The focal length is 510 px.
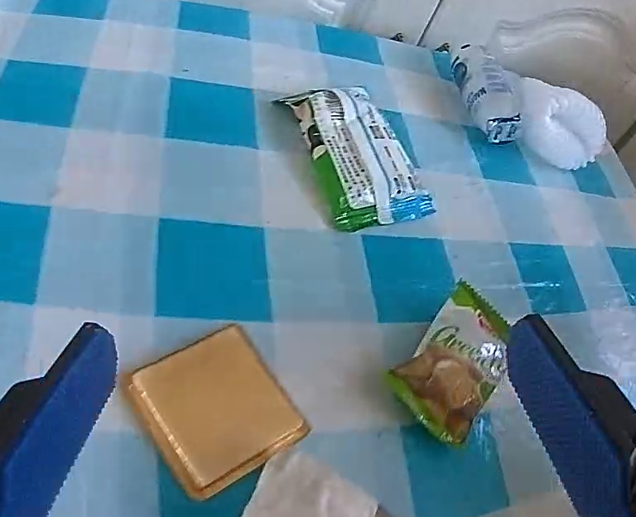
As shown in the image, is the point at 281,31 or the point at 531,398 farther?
the point at 281,31

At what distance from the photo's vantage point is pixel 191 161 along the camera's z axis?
27.7 centimetres

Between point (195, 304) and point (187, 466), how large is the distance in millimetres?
79

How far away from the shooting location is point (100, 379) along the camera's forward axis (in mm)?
104

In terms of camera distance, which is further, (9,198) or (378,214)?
(378,214)

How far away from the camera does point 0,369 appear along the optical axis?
0.606ft

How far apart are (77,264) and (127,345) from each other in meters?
0.047

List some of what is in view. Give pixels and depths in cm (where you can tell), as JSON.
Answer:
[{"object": "small green snack packet", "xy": [453, 375], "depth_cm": 23.7}, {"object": "white foam fruit net", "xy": [565, 127]}, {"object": "flat gold square wrapper", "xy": [217, 408], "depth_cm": 20.4}, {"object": "little blue-and-white pouch", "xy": [486, 96], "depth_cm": 36.4}, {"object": "long green-and-white wrapper", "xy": [358, 158], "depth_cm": 30.5}, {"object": "blue-and-white checked tablecloth", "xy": [54, 175], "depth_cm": 24.1}]

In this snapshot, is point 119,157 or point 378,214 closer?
point 119,157

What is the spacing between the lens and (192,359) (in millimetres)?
211

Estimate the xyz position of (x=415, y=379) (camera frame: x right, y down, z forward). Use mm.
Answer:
(46, 58, 234)

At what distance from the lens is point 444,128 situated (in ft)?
1.227

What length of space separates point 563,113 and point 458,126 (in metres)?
0.087

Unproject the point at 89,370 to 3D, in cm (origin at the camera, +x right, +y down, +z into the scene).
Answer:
(-4.8, 2.5, 9.9)

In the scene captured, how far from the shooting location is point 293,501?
0.172 meters

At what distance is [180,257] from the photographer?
24.5 centimetres

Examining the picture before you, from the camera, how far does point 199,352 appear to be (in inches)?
8.44

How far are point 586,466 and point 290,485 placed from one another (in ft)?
0.410
